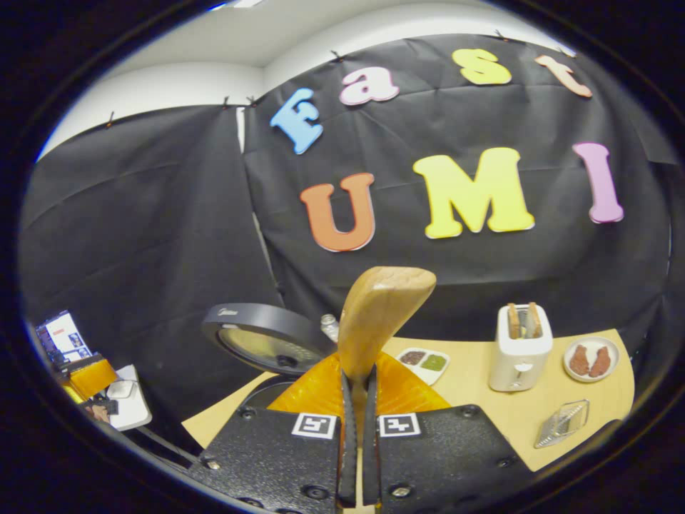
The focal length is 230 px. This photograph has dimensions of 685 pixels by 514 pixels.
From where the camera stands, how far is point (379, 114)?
694mm

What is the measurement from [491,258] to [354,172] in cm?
58.8

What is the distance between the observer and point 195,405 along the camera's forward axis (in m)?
0.795

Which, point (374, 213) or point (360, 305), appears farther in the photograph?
point (374, 213)

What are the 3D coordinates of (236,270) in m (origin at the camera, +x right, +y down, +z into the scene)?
(-0.481, 0.066, 0.962)

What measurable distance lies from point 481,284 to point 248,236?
94.7 centimetres

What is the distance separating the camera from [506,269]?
1.965 ft

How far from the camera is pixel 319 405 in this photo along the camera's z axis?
3.06 inches

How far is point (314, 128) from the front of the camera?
782 millimetres

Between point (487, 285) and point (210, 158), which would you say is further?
point (210, 158)

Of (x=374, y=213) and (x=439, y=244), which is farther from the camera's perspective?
(x=374, y=213)

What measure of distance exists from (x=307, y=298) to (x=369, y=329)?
0.965 m

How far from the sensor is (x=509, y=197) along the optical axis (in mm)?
562

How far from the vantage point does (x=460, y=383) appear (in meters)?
0.452

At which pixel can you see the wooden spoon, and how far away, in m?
(377, 315), 0.091 m

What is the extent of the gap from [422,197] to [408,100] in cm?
44.1

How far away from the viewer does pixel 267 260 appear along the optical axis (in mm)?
1036

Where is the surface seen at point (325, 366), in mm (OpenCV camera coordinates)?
(-10, 71, 117)
